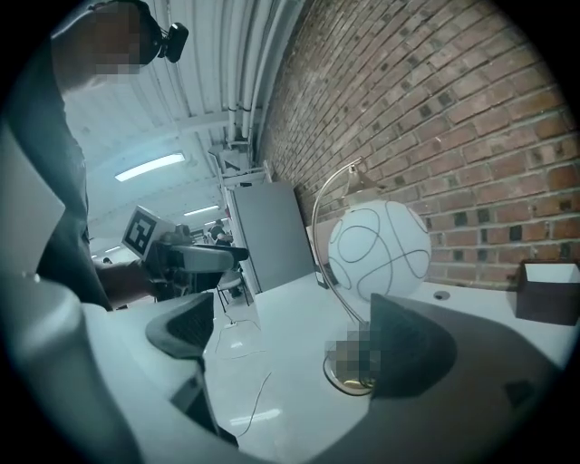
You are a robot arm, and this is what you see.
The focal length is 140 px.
is the spot at pixel (206, 300) behind the spot at pixel (275, 161) depth-wise
True or false? -> False
Any idea how far the spot at pixel (275, 161) is from the spot at pixel (233, 121) (meters)? No need to be exact. -> I'd say 0.7 m.
From the camera, how far is the spot at pixel (190, 196) (meters)? No need to be exact. -> The depth is 2.9 m.
Between the spot at pixel (190, 196) and the spot at pixel (206, 300), how far is it (meters)? No need to be exact. -> It comes to 3.8 m.
The spot at pixel (233, 121) — depth (meters)? No need to be exact. -> Estimated at 1.3 m.
What is the depth value of the spot at pixel (211, 124) (meters)? No need to be exact. -> It's about 1.4 m away.
